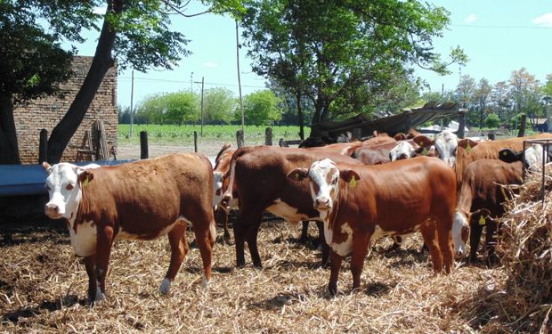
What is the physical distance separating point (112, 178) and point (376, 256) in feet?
12.7

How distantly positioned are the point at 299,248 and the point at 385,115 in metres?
11.8

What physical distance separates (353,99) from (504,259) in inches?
499

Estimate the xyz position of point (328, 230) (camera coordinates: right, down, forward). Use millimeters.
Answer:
(553, 671, 6719)

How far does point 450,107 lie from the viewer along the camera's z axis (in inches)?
674

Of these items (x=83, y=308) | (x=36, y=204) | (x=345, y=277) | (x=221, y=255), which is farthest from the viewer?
(x=36, y=204)

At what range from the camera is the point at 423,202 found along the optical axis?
7.01m

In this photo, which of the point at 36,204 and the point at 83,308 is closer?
the point at 83,308

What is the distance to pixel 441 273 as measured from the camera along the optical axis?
7215 mm

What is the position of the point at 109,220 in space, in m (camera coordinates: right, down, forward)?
(-1.68, 0.54, 6.37)

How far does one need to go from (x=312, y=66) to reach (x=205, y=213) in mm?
10753

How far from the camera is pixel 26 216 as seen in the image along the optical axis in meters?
11.3

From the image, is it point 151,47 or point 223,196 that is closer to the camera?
point 223,196

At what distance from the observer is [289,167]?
27.5ft

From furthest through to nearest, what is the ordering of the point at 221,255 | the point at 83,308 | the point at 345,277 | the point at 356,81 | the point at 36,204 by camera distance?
1. the point at 356,81
2. the point at 36,204
3. the point at 221,255
4. the point at 345,277
5. the point at 83,308

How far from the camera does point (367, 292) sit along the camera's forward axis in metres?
6.82

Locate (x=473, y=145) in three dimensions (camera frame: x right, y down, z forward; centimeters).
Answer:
(326, -35, 1046)

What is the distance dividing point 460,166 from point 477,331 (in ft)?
16.4

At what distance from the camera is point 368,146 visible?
1087 cm

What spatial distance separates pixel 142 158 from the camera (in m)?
15.9

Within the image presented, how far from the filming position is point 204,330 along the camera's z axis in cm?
566

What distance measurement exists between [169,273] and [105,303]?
0.88 m

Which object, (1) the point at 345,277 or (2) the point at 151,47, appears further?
(2) the point at 151,47
